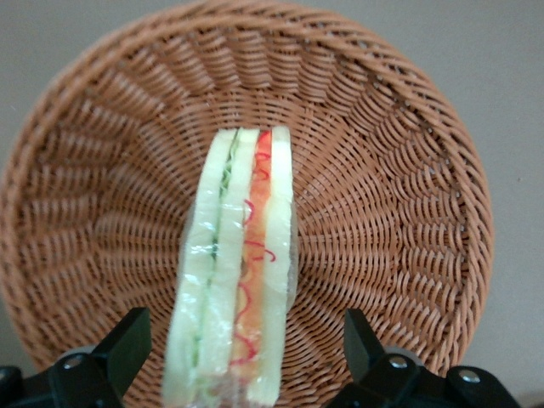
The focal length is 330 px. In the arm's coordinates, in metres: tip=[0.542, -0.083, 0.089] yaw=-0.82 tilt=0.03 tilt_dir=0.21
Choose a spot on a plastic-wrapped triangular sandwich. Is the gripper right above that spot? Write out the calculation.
Plastic-wrapped triangular sandwich: pixel (234, 272)
Spot straight below the gripper: (249, 313)
Offset right in the picture ≈ -0.005 m
Offset up in the picture ≈ 0.028 m
Picture right, in the arm's axes = (cos(yaw), sin(yaw)) = (cos(-0.82), sin(-0.82)) = (0.682, -0.731)
Picture up, in the arm's axes = (-sin(yaw), cos(yaw)) = (0.731, 0.682)
Move = offset right * picture right + offset up * picture up = -0.005 * (0.682, -0.731) + 0.028 * (0.731, 0.682) = (0.017, 0.023) m
Target = tip + move = (0.542, -0.083) + (0.017, 0.023) = (0.559, -0.060) m
Distance to move = sqrt(0.017^2 + 0.023^2) = 0.029 m
Lined up (within 0.02 m)? 0.029 >= 0.02, so no
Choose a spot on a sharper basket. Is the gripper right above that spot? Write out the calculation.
Sharper basket: pixel (391, 170)
Spot straight below the gripper: (249, 313)
Offset right in the picture ≈ 0.095 m
Offset up in the picture ≈ 0.069 m
Picture right, in the arm's axes = (cos(yaw), sin(yaw)) = (cos(-0.82), sin(-0.82)) = (0.682, -0.731)
Picture up, in the arm's axes = (-sin(yaw), cos(yaw)) = (0.731, 0.682)
Move = offset right * picture right + offset up * picture up = 0.095 * (0.682, -0.731) + 0.069 * (0.731, 0.682) = (0.115, -0.022) m
Target = tip + move = (0.542, -0.083) + (0.115, -0.022) = (0.657, -0.105) m
Distance to move = sqrt(0.115^2 + (-0.022)^2) = 0.117 m
Lined up (within 0.02 m)? 0.117 >= 0.02, so no
